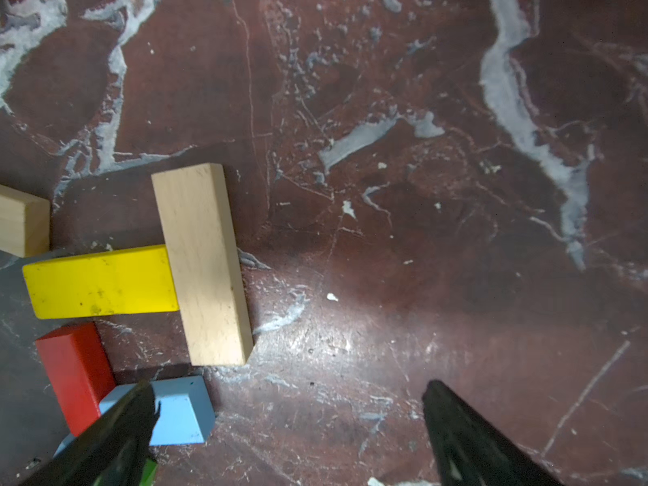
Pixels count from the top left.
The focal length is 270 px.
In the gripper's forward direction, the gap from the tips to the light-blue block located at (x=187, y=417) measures 2.7cm.
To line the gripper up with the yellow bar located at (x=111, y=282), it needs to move 9.1cm left.
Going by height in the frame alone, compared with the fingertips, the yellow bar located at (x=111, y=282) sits higher.
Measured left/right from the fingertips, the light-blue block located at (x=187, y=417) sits 5.4cm left.
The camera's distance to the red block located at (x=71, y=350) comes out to 15.3cm.
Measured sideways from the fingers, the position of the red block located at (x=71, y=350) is 12.2cm left.
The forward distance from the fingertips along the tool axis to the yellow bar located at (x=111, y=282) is 5.2cm.
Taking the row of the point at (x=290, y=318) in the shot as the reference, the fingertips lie below it.
